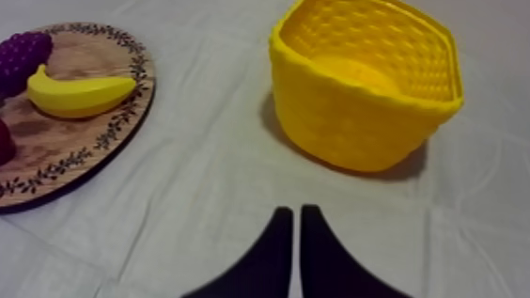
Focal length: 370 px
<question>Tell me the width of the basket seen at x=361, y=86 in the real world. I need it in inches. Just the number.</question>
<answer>6.5</answer>
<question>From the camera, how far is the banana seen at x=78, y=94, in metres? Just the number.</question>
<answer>0.295</answer>
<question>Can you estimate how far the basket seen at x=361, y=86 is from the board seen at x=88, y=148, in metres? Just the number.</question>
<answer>0.246</answer>
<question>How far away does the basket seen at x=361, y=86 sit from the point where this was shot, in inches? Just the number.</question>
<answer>10.7</answer>
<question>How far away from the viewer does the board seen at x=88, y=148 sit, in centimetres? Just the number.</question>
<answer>29.0</answer>
